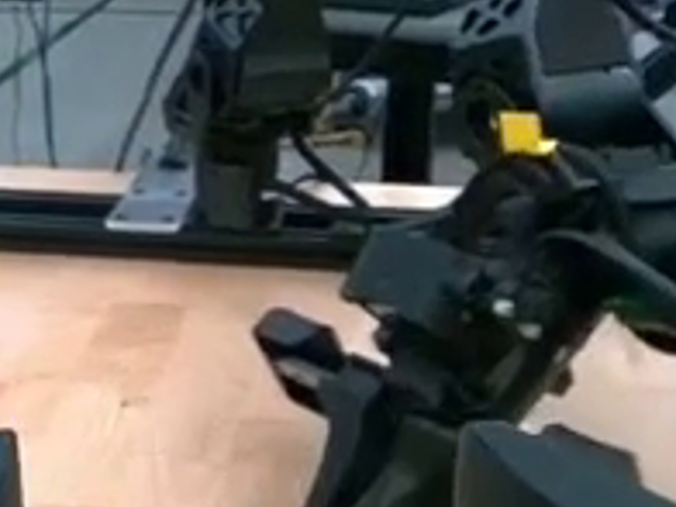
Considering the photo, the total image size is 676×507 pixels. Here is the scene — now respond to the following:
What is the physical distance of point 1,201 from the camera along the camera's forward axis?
2.591 ft

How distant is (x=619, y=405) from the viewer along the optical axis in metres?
0.60

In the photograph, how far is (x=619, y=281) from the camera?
1.490 feet

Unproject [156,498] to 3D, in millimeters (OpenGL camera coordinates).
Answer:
(-81, -109, -490)

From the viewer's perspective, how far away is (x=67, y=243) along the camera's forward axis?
2.438 ft

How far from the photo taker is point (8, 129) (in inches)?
143.39

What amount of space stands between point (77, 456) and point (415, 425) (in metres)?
0.16

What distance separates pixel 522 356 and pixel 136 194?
15.31 inches

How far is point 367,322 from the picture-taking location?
2.200 ft

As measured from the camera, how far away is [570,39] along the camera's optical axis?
1.649 ft

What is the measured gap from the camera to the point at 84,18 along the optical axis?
15.487ft

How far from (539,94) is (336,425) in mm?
162

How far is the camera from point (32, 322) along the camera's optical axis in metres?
0.65

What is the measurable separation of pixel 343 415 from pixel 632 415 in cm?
18.4

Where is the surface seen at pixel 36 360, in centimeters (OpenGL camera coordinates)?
(-16.8, -5.9, -60.0)

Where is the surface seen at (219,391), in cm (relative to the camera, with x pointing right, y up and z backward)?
(-6.4, -7.2, -58.0)
